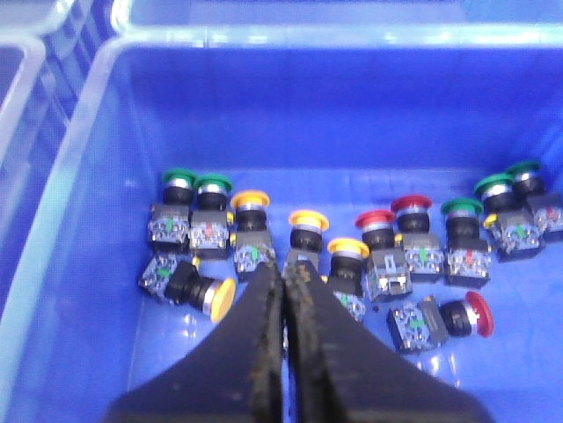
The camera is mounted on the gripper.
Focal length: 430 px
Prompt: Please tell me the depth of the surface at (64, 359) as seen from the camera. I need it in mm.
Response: I'd say 248 mm.

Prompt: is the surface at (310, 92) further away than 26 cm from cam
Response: Yes.

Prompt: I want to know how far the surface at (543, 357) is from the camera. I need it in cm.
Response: The surface at (543, 357) sits about 36.0 cm away.

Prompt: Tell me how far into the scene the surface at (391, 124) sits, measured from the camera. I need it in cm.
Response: Roughly 40.8 cm from the viewpoint.

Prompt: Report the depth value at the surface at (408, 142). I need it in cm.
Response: The camera is 42.9 cm from the surface at (408, 142).

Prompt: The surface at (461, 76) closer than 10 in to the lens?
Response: No.

